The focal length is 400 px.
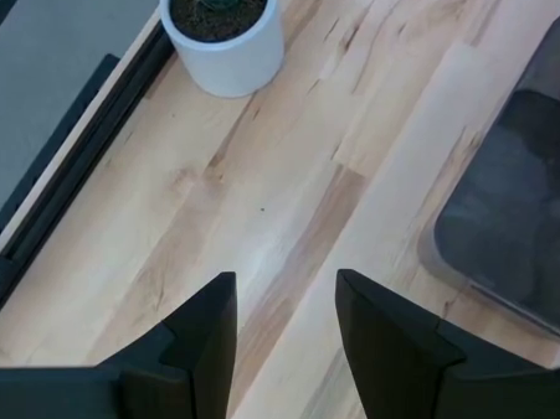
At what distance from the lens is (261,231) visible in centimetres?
34.3

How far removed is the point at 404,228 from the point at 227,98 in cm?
19.7

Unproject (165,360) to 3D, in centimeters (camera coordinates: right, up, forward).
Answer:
(-1.7, -2.3, 5.9)

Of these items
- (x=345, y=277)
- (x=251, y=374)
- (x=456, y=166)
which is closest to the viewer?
(x=345, y=277)

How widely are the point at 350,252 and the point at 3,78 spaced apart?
69.69 inches

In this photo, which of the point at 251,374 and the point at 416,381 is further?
the point at 251,374

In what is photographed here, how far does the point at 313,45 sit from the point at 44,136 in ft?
4.606

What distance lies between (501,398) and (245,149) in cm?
33.0

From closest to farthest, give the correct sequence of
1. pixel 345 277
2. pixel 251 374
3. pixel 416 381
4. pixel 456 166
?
pixel 416 381, pixel 345 277, pixel 251 374, pixel 456 166

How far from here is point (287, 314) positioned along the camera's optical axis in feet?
1.060

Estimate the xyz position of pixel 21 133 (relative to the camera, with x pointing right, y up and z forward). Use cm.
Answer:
(-98.5, 29.2, 145.6)

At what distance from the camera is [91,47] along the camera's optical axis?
153.4 cm

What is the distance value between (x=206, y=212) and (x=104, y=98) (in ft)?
0.512

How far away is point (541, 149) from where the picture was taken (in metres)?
0.341

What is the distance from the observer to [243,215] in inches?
13.68

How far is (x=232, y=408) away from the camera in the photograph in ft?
1.005

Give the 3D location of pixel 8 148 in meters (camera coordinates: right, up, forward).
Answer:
(-1.031, 0.234, 1.442)

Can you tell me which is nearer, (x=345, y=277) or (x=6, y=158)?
(x=345, y=277)

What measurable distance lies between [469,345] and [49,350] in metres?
0.360

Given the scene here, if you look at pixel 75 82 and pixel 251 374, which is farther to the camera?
pixel 75 82

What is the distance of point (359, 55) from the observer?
1.240 feet

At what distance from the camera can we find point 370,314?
8.3cm

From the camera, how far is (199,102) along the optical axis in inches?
14.95
